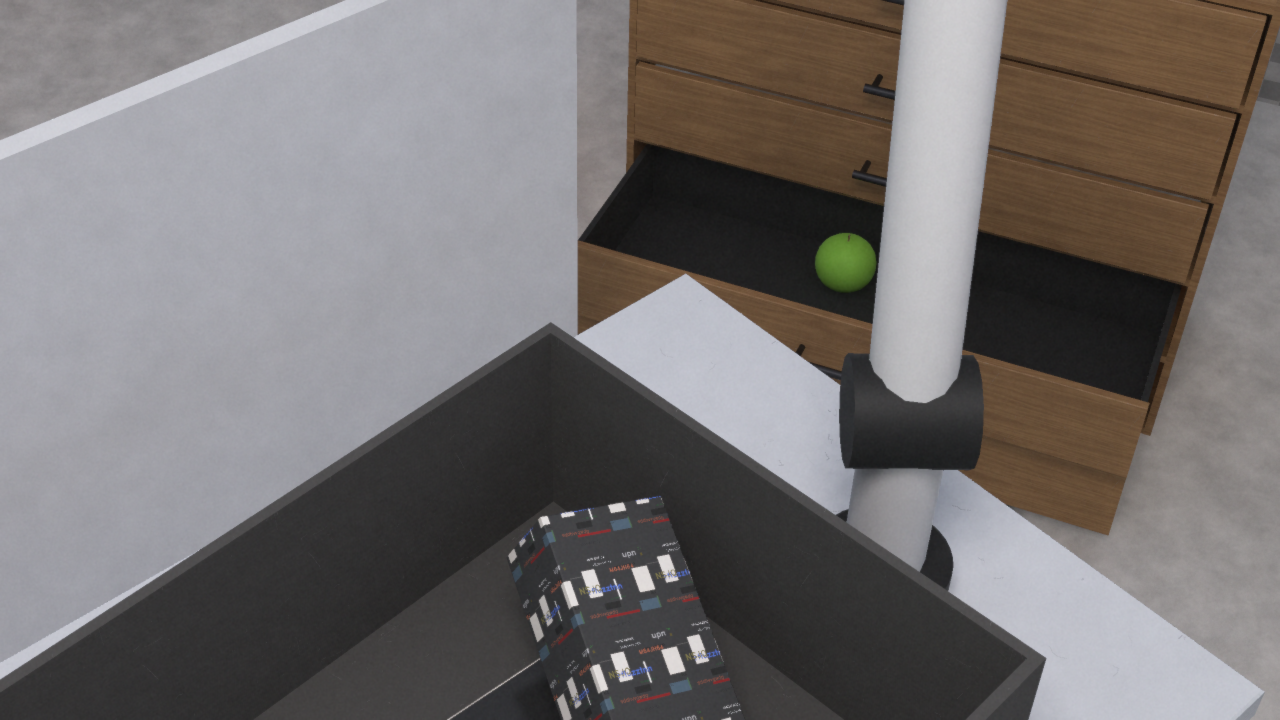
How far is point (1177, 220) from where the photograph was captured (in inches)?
80.67

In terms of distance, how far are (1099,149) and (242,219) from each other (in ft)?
3.642

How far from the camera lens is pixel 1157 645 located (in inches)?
47.11

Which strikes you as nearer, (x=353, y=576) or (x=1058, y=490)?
(x=353, y=576)

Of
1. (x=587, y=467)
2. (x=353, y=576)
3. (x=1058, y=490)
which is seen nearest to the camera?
(x=353, y=576)

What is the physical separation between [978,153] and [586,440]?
1.154 feet

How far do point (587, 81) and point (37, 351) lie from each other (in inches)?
67.47

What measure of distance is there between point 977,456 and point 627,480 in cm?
24.3

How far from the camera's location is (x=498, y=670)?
45.86 inches

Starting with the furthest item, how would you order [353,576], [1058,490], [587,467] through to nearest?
[1058,490], [587,467], [353,576]

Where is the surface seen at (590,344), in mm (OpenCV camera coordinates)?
(-40, -13, 1410)

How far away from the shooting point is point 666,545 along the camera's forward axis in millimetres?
1107

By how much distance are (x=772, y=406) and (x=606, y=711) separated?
390 millimetres

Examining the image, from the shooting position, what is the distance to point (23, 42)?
2.913 metres

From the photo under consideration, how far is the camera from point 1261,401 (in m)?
2.339

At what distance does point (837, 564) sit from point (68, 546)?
0.654m

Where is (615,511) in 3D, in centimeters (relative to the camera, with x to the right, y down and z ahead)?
(-1.6, 9.6, 110.5)

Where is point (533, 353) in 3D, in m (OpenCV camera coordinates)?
(-0.071, -0.004, 1.162)

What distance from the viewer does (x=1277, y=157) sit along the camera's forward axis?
2.751 m

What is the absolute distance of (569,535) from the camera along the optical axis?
1.082 m

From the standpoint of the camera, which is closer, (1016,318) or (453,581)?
(453,581)

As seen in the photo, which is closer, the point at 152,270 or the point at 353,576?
the point at 353,576

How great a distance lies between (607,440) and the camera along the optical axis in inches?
46.50
